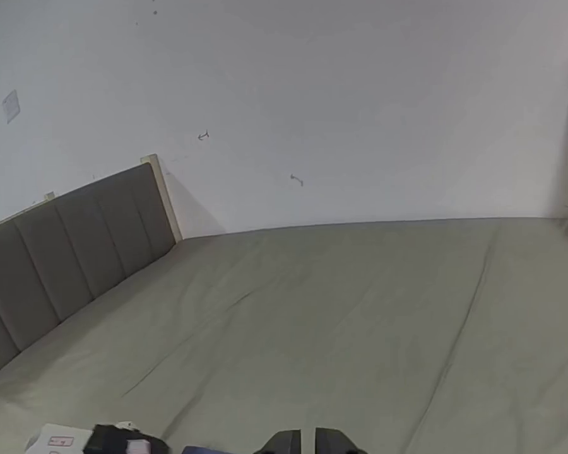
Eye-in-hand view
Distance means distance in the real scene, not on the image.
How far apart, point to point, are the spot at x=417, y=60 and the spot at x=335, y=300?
It's about 74.3cm.

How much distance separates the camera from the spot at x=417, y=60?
Depth: 94.6cm.

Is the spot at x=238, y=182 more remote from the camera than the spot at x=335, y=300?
yes

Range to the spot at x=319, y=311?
I'd estimate 68.4cm.

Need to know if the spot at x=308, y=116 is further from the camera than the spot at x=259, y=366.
yes

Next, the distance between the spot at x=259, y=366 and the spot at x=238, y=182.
Approximately 87.6cm.

